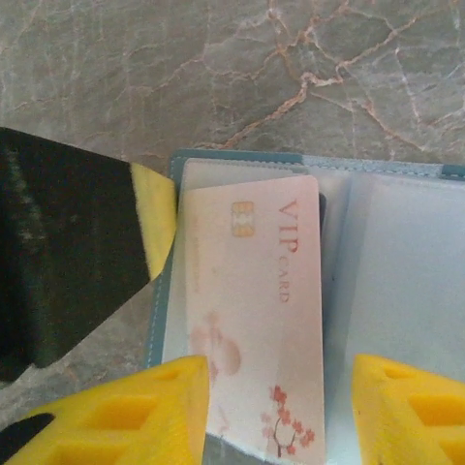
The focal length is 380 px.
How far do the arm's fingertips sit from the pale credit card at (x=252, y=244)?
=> 4.2 centimeters
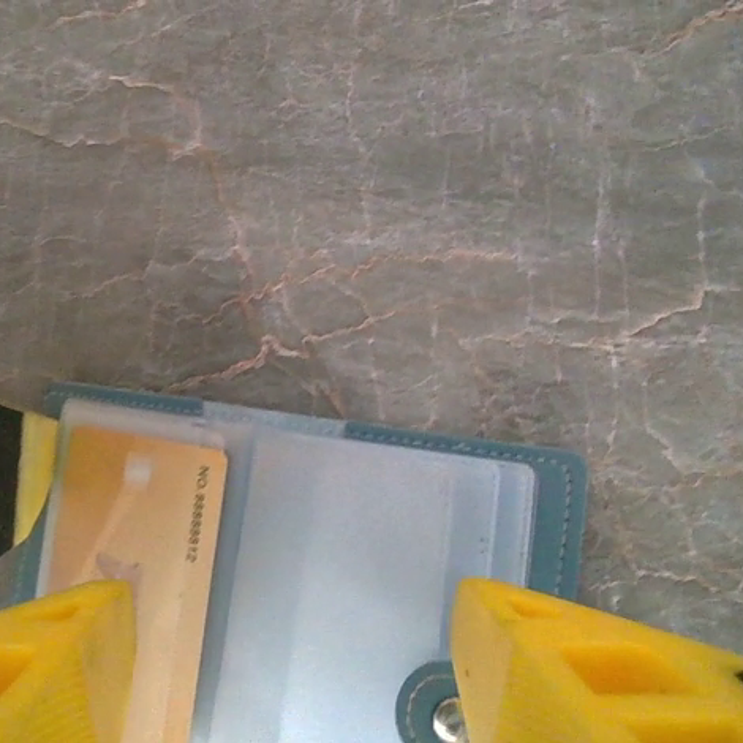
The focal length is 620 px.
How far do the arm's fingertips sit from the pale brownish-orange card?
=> 8.8 centimeters
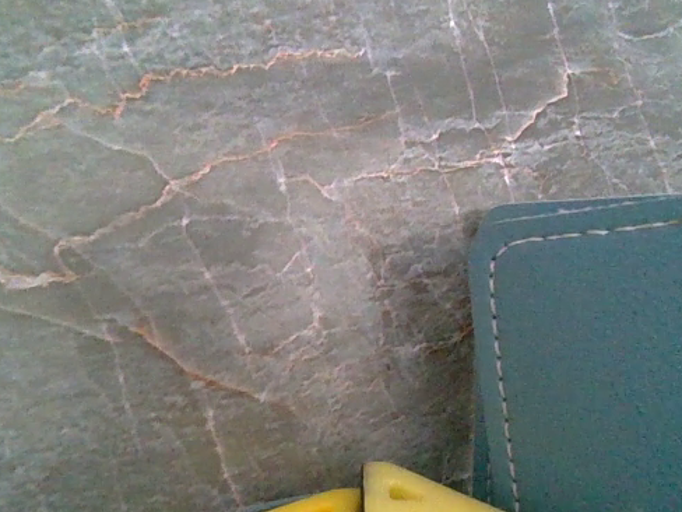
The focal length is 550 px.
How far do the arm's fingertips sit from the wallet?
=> 5.3 centimeters
